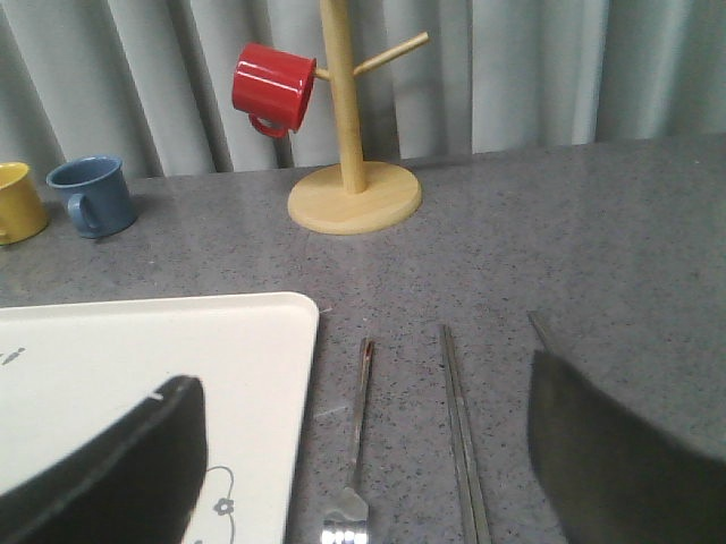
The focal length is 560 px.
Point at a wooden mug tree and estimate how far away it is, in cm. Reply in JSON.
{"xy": [352, 197], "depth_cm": 60.4}
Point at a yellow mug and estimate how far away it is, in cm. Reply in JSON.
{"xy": [24, 215], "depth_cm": 61.6}
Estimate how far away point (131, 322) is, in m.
0.478
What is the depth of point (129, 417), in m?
0.094
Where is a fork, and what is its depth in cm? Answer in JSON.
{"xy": [346, 512], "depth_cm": 32.0}
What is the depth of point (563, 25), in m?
0.624
